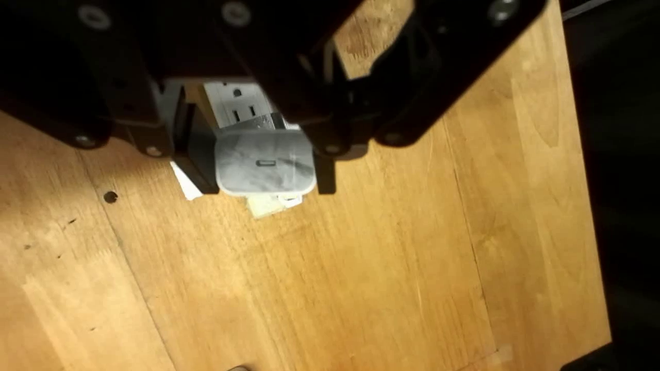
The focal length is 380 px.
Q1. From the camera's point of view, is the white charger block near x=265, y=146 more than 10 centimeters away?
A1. yes

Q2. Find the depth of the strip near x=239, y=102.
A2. 29.0 centimeters

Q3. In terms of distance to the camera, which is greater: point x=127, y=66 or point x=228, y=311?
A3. point x=228, y=311

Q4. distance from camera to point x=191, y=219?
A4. 32.2 centimeters

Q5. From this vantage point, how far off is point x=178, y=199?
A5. 31.7 centimeters

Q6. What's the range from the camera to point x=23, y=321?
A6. 30.2 centimeters

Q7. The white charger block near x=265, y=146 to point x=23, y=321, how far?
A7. 28.6 centimeters

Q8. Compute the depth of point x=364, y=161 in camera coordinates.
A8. 35.0 centimeters

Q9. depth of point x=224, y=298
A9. 33.9 centimeters

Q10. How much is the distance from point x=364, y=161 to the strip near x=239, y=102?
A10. 12.5 centimeters

